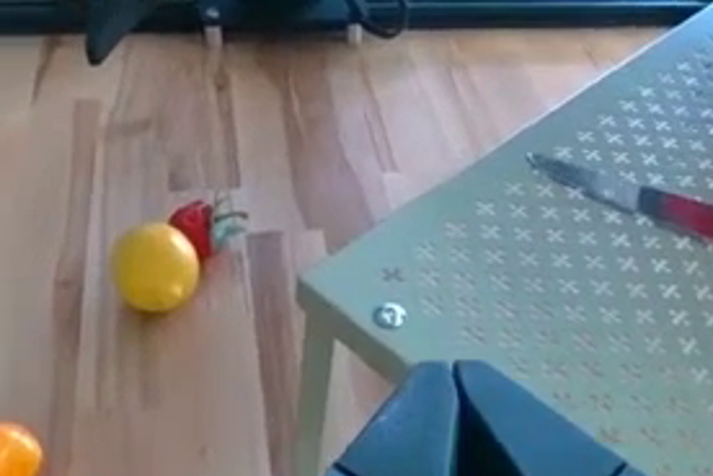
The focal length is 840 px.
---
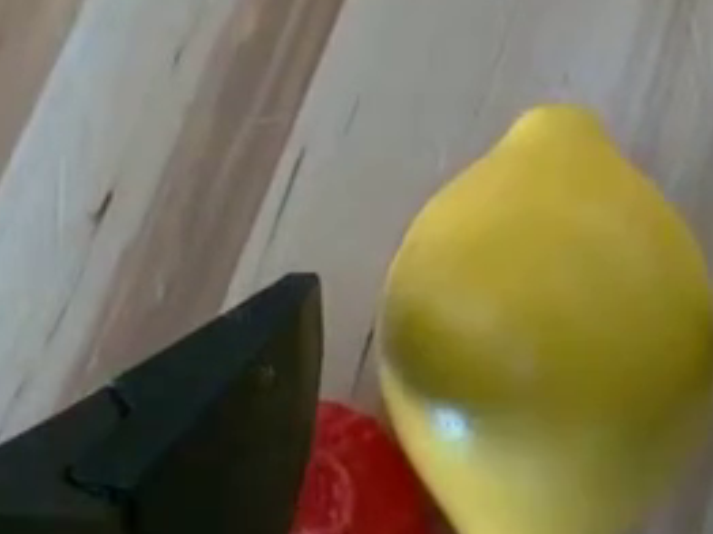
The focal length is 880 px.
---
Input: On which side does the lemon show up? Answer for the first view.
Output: left
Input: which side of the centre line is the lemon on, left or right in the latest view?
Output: right
